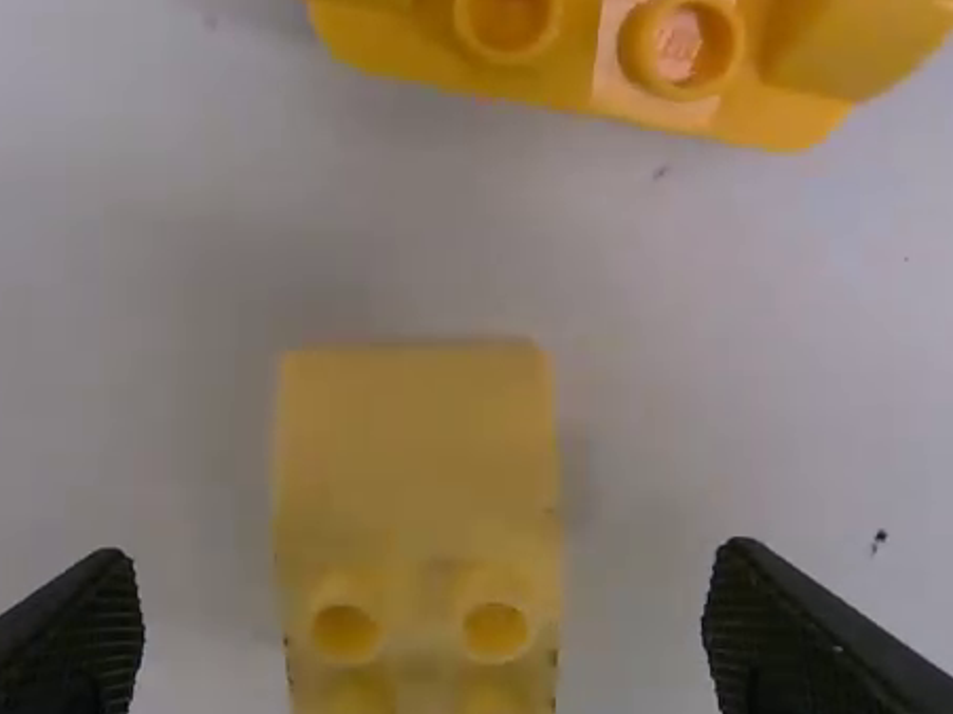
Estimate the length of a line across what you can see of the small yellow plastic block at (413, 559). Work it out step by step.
Actual span ≈ 2.8 cm
Opposite edges: (278, 564), (559, 555)
Span in the image = √((559 − 278)² + (564 − 555)²) = 281 px
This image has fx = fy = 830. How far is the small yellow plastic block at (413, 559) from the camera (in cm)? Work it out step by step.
Depth = focal length × actual span / span in the image = 830 × 2.8 / 281 = 8.3 cm
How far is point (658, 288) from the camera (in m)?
0.103
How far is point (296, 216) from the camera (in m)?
0.100
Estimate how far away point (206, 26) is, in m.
0.094
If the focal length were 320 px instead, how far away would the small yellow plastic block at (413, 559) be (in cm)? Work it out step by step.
Depth = focal length × actual span / span in the image = 320 × 2.8 / 281 = 3.2 cm
